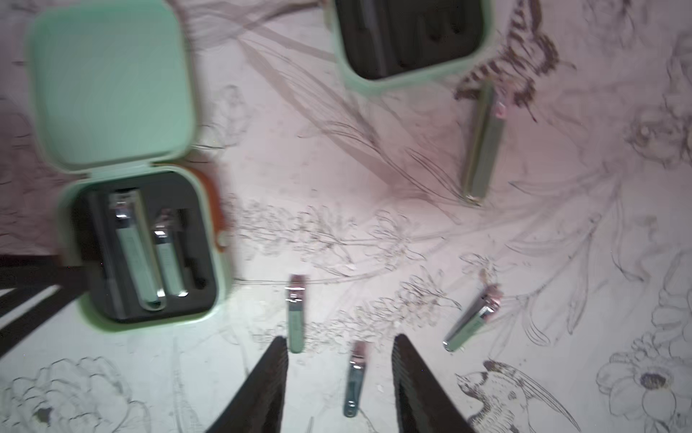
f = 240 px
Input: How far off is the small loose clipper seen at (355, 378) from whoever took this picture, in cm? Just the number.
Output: 20.2
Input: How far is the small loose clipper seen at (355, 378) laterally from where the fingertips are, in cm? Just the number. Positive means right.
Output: +1.2
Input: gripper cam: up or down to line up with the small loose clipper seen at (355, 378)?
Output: down
